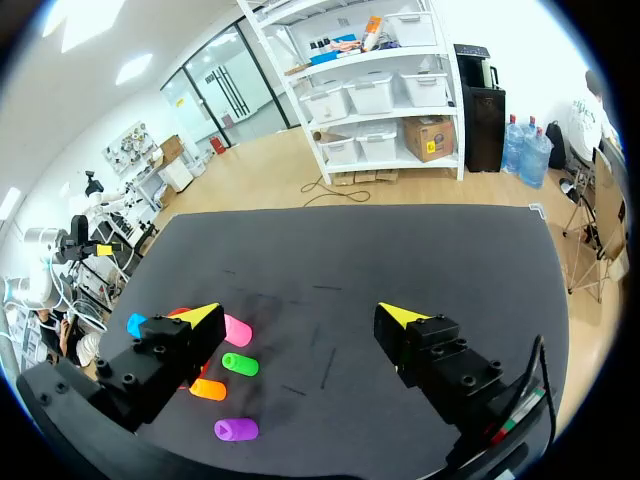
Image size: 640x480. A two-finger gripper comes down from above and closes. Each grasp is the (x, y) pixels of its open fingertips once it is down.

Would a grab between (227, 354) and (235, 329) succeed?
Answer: No

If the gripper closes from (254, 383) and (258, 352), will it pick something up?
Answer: No

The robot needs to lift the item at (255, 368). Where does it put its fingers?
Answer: [[239, 380], [247, 350]]

